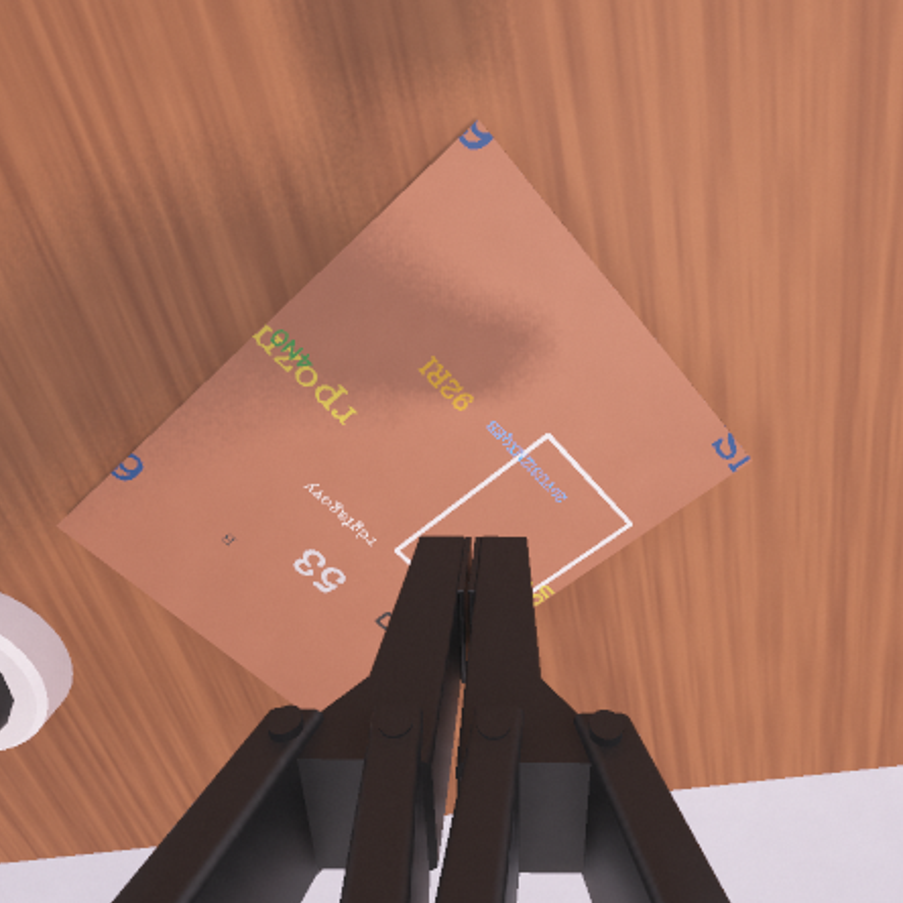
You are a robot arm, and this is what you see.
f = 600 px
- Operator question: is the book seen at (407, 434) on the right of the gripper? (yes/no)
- no
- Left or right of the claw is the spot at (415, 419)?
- left
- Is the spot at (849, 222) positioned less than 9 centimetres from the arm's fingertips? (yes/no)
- no
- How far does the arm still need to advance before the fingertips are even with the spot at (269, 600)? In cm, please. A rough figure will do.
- 11 centimetres
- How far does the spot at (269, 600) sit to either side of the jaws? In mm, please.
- 104 millimetres to the left
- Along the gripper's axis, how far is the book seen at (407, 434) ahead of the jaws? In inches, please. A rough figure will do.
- 4 inches
